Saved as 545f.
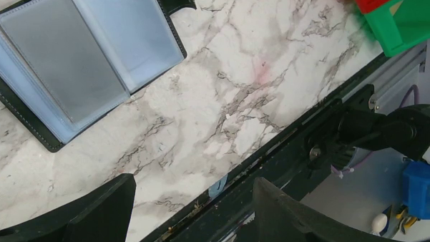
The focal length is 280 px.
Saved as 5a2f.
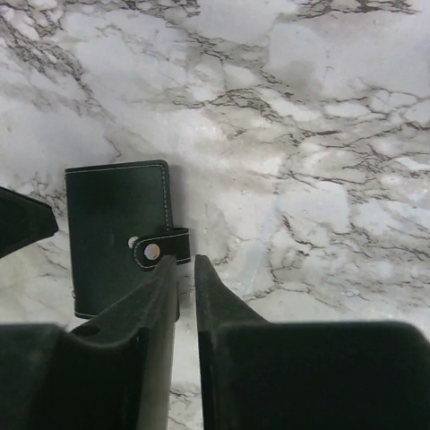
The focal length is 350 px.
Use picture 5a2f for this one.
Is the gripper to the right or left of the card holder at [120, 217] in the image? right
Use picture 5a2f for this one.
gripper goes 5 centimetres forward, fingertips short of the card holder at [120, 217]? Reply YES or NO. YES
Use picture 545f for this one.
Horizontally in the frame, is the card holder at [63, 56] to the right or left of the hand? left
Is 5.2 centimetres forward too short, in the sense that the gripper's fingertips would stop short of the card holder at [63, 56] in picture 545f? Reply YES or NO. YES
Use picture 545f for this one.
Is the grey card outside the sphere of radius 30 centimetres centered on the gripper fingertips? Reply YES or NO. NO
